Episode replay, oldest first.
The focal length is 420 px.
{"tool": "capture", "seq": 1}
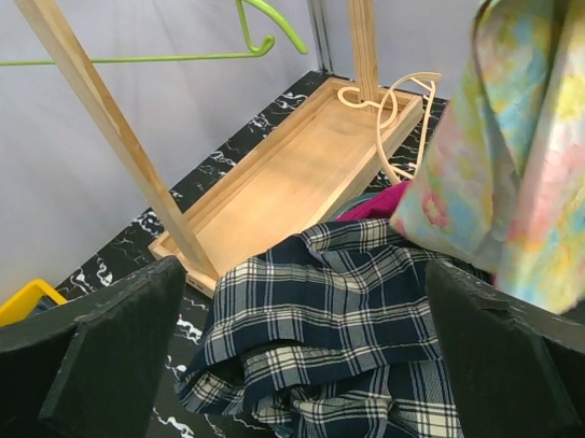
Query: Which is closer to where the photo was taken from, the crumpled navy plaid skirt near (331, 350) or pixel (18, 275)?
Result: the crumpled navy plaid skirt near (331, 350)
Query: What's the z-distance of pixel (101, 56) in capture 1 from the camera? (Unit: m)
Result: about 0.700 metres
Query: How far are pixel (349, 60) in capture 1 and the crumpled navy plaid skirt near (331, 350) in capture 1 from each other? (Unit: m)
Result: about 0.856 metres
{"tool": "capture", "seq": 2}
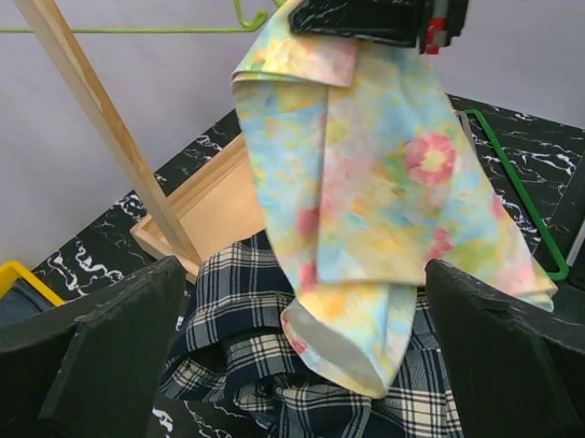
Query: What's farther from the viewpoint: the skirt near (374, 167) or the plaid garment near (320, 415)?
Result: the plaid garment
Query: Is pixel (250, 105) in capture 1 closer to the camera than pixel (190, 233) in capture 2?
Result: no
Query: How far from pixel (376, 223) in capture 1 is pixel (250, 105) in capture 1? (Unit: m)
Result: about 0.553 metres
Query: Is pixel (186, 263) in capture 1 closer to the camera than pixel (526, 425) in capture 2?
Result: no
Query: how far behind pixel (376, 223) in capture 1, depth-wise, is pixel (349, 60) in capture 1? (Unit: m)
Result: about 0.509 metres
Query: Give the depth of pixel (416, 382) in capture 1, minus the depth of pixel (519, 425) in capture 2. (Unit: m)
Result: 0.323 metres
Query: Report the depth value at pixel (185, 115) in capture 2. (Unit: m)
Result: about 0.893 metres
